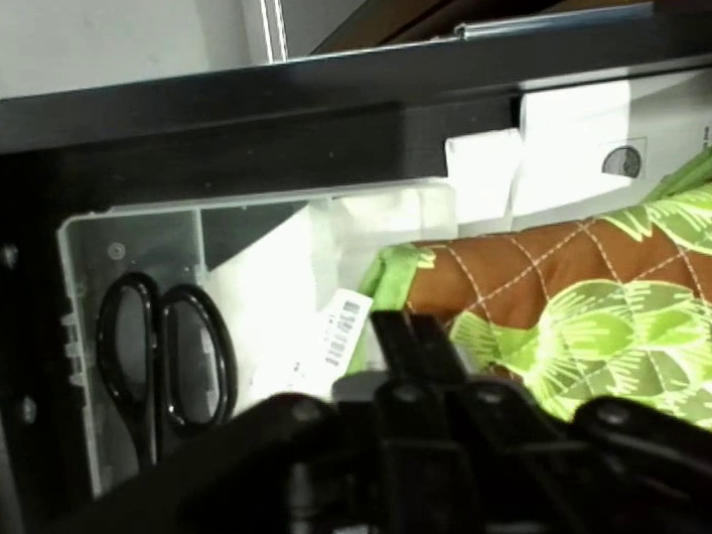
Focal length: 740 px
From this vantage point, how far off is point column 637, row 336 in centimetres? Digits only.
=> 24.5
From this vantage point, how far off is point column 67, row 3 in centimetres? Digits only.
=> 94.1
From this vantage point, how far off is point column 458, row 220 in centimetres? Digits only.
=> 28.7
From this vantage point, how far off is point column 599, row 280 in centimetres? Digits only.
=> 24.0
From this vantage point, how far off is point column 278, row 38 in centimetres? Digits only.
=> 73.0
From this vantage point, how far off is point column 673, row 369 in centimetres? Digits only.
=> 24.8
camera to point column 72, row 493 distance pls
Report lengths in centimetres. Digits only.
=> 23.7
